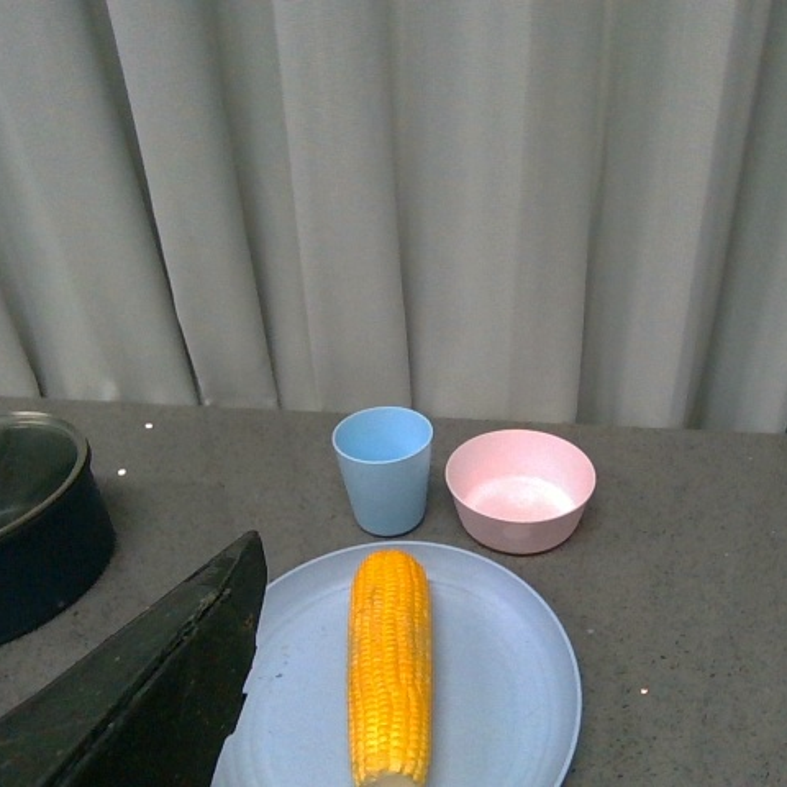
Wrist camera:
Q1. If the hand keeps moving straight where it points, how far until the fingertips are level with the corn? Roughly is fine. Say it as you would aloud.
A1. nineteen centimetres

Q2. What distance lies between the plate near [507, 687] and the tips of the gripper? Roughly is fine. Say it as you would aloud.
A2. thirty-four centimetres

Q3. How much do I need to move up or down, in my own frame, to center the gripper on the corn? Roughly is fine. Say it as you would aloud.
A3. twenty-four centimetres down

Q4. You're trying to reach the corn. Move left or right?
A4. left

